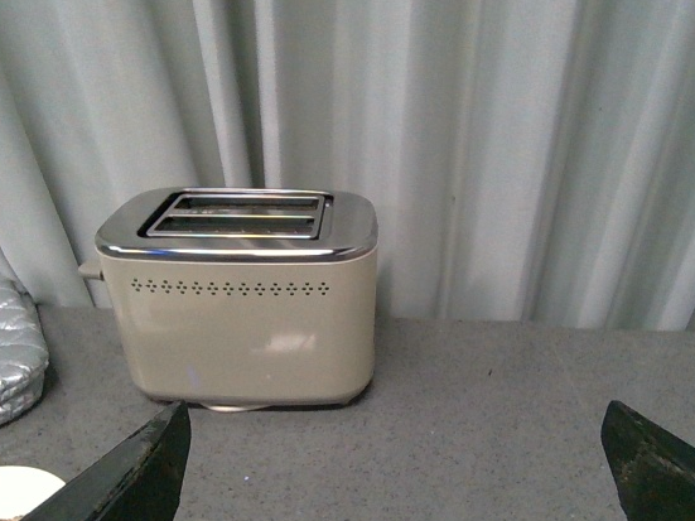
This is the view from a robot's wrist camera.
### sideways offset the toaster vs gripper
Something like 9.7 centimeters to the left.

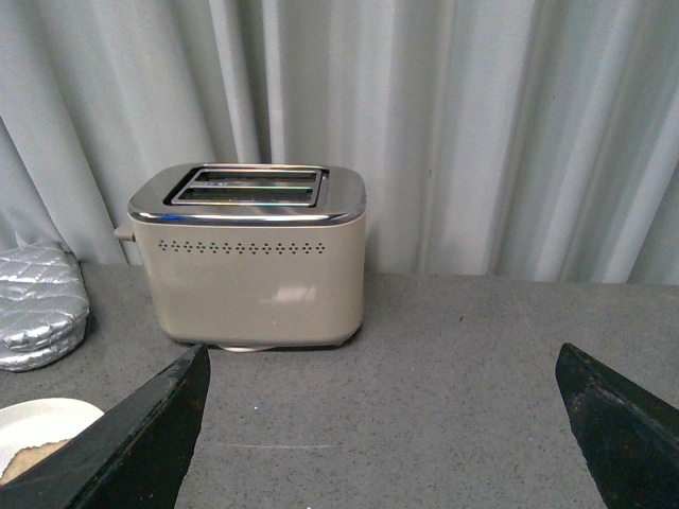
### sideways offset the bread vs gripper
Something like 26.4 centimeters to the left.

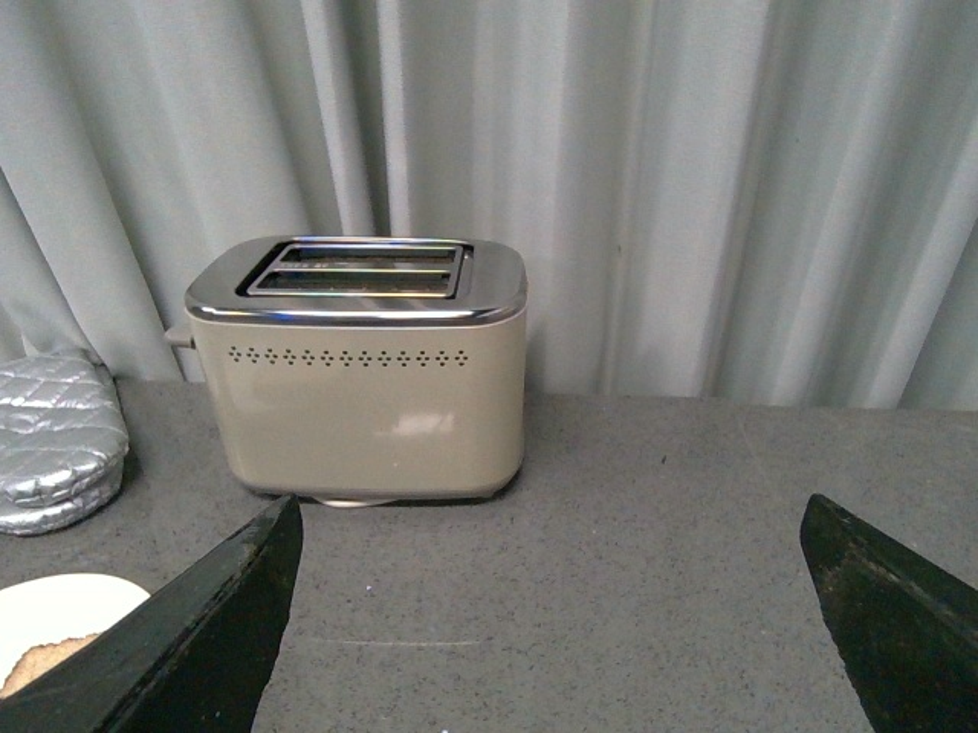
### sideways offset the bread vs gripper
Something like 29.0 centimeters to the left.

